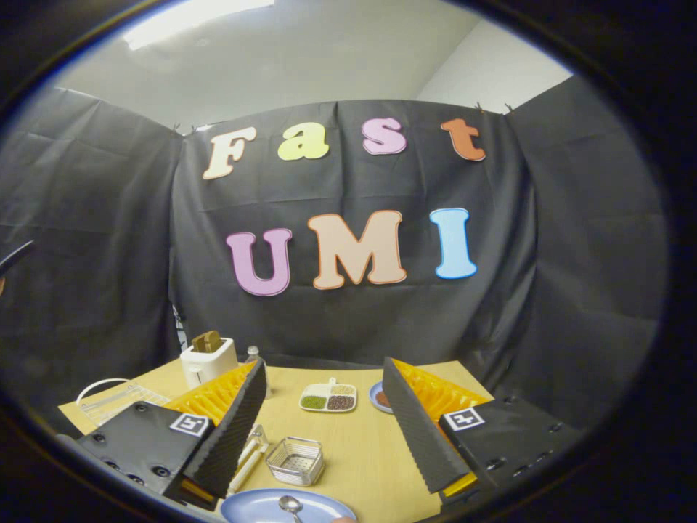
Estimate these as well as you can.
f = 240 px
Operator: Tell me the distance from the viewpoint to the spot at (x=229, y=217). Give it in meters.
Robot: 0.952
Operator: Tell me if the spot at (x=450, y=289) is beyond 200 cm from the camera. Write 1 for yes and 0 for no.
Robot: 0
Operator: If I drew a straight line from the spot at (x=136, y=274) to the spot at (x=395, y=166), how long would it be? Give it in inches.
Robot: 48.3
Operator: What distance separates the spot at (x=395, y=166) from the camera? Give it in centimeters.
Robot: 88.4
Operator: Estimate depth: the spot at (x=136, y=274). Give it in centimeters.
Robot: 72.9
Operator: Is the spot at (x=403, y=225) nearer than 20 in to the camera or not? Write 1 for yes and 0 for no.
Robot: 0
